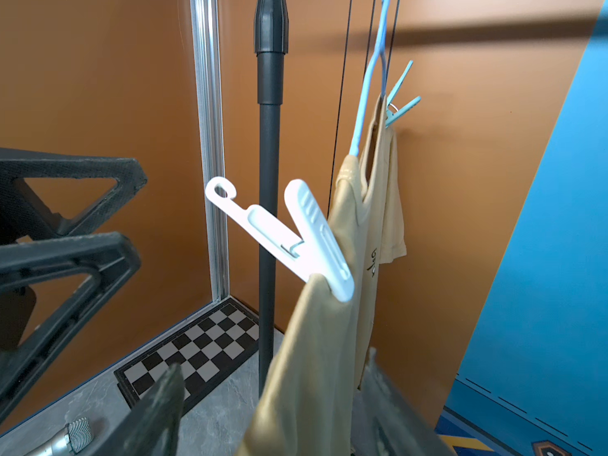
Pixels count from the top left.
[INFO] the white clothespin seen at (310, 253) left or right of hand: right
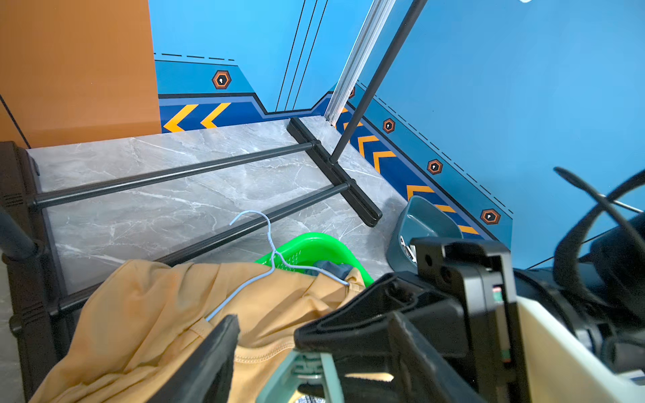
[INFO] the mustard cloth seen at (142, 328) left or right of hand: left
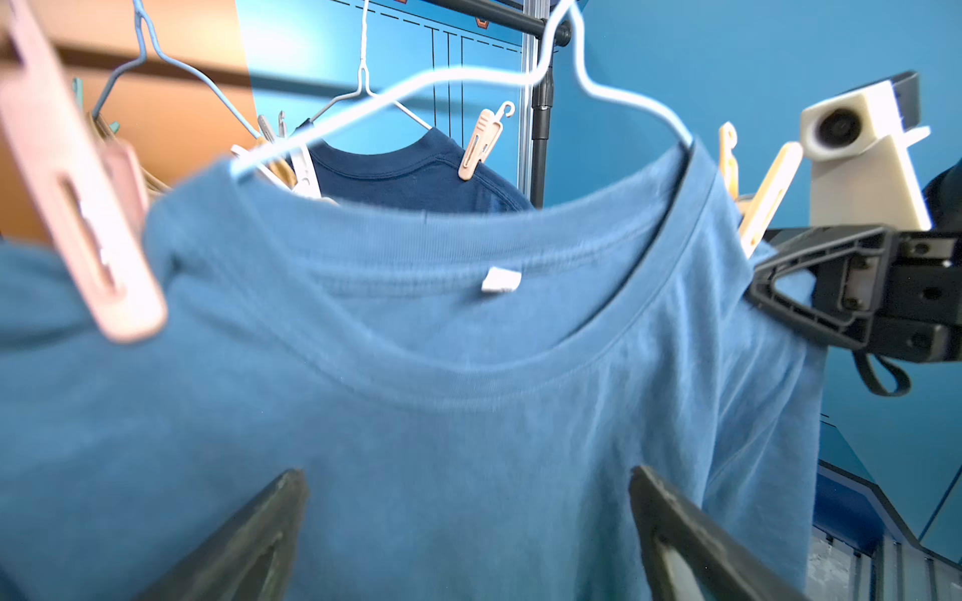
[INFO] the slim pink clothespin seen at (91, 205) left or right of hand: left
